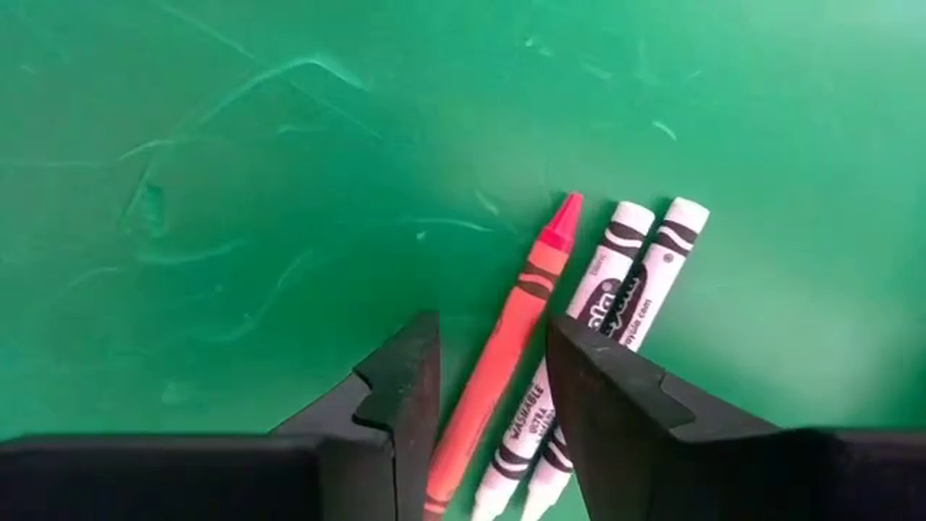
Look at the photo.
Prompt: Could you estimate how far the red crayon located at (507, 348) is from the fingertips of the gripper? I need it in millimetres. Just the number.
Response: 4

